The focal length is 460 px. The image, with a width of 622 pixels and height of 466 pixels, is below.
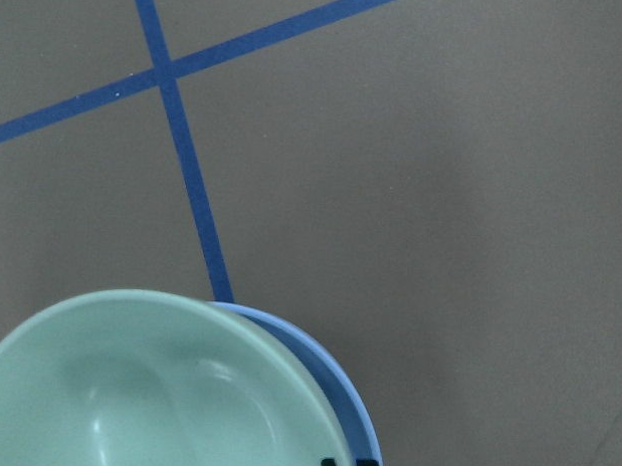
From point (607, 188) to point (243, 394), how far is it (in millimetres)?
184

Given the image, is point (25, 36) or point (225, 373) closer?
point (225, 373)

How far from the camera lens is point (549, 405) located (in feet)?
0.699

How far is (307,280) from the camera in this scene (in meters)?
0.230

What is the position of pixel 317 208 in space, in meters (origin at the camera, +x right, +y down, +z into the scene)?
(0.003, -0.012, 0.230)

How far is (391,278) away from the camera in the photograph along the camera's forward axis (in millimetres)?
224

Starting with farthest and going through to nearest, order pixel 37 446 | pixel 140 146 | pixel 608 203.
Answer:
pixel 140 146
pixel 608 203
pixel 37 446

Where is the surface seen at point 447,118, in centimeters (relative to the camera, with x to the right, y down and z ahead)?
(6.5, -5.5, 22.1)

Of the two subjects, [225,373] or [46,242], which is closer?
[225,373]

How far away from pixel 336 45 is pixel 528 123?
0.099 metres

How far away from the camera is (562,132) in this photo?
21.3cm

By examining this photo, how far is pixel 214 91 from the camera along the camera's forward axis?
238 mm

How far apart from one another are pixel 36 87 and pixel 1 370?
0.522 ft

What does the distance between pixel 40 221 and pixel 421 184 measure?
204 millimetres

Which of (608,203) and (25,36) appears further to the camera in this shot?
(25,36)

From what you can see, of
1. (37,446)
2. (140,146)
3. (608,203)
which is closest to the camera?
(37,446)

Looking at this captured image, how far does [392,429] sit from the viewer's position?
0.732ft

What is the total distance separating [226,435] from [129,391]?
43mm

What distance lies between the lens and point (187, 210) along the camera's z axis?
0.240 m

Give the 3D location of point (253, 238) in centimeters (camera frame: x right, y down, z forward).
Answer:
(-2.9, 0.3, 23.4)

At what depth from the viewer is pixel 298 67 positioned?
0.232 meters

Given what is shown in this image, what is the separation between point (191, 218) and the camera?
239 mm
